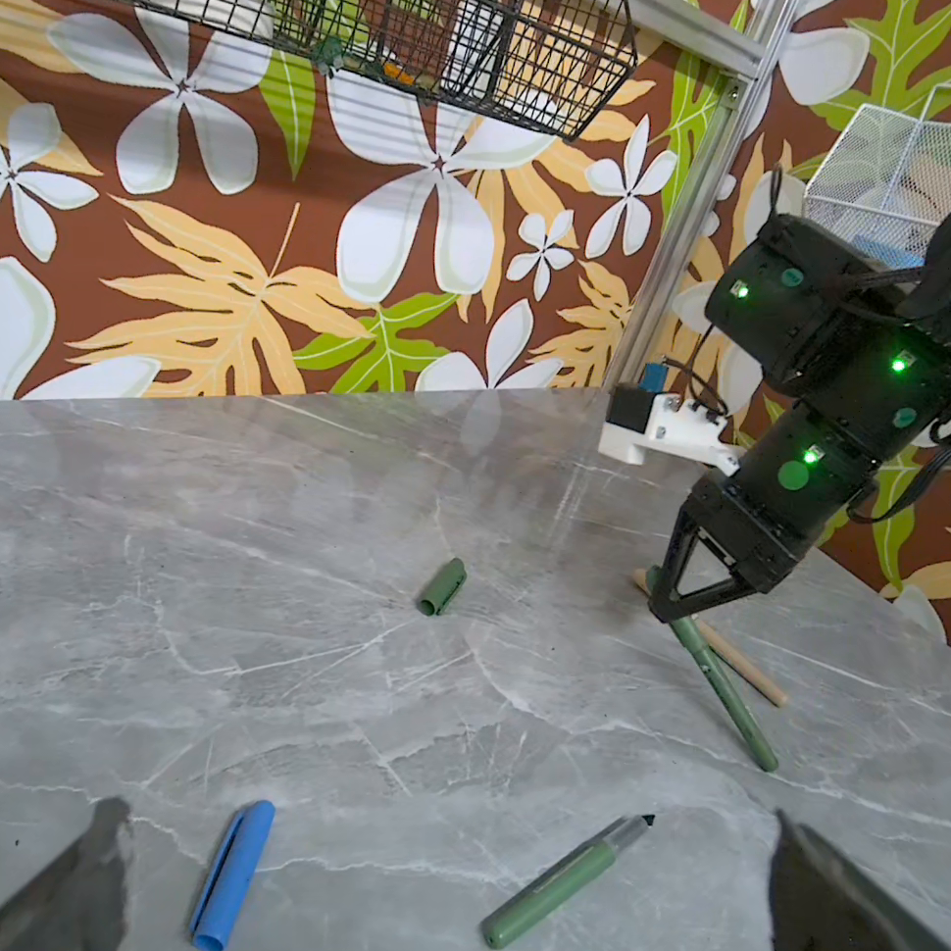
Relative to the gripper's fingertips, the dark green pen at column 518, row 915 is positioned 3.5cm to the right, 20.3cm down and 12.4cm forward.
